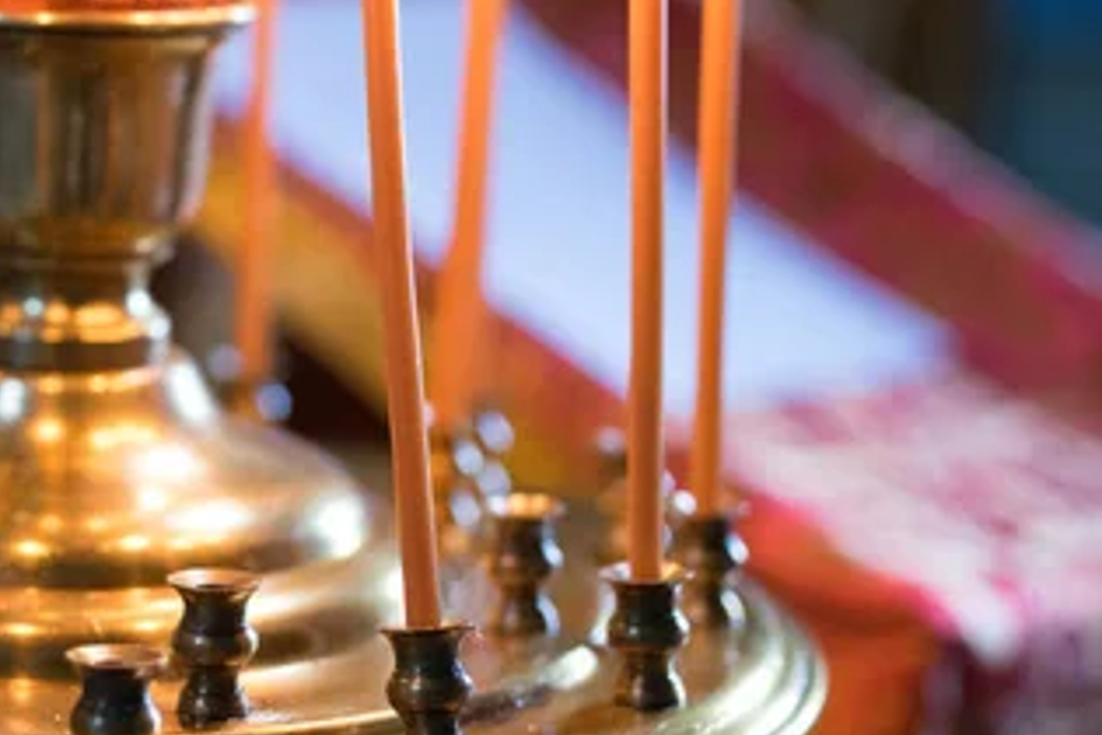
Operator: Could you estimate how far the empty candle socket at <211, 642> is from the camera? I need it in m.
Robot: 0.862 metres or so.
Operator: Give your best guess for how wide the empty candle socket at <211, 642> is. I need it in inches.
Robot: Somewhere near 0.6 inches.
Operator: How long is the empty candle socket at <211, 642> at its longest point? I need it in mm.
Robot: 30 millimetres end to end.
